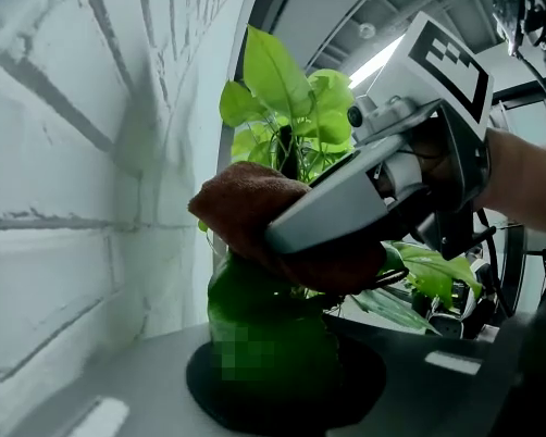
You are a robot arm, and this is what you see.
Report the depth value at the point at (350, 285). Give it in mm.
Around 103 mm.

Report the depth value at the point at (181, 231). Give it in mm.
Around 407 mm.

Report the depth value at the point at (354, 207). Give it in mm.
Around 95 mm.

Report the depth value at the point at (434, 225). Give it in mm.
Around 98 mm.

